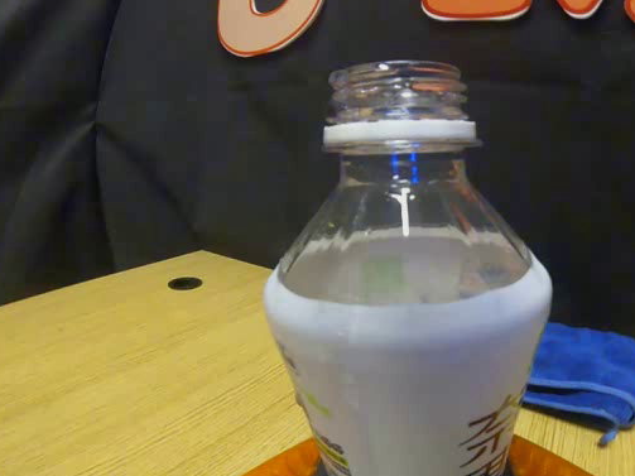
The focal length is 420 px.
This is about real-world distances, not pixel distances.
Going straight from pixel (187, 210) to pixel (344, 456) covers 68.9 centimetres.
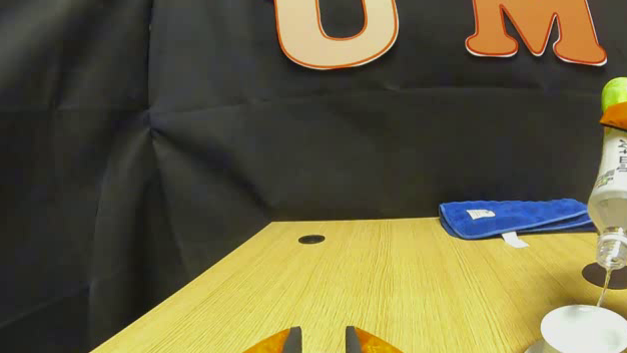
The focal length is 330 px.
Going straight from the wooden table seen at (420, 283) to the folded blue cloth seen at (515, 217) covers 31.5 centimetres.
